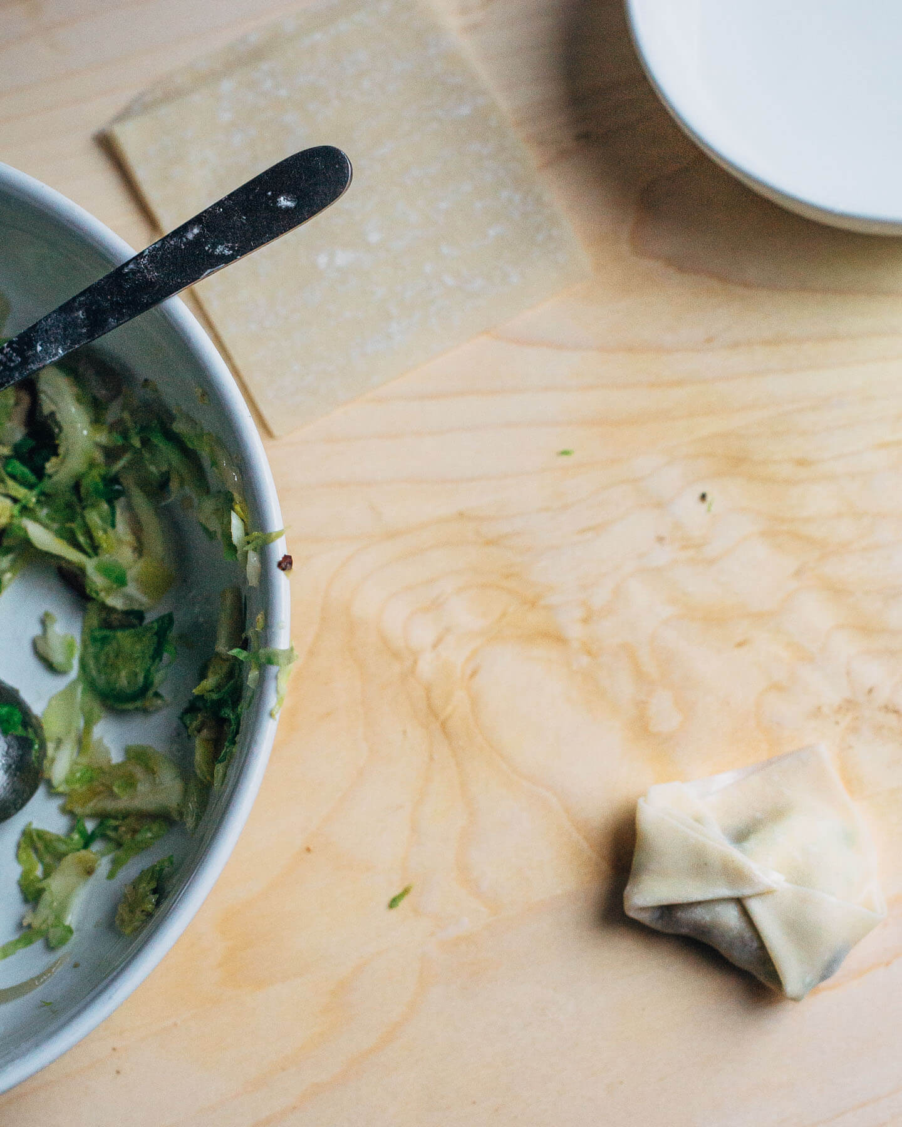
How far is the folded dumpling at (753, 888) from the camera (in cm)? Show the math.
Edges: (624, 895), (882, 896)
True span ~ 5.9 cm
Apparent span = sqrt((882 - 624)**2 + (896 - 895)**2) = 258 px
Focal length ~ 1850 px
Depth = focal length * true span / apparent span = 1850 * 5.9 / 258 = 42.3 cm
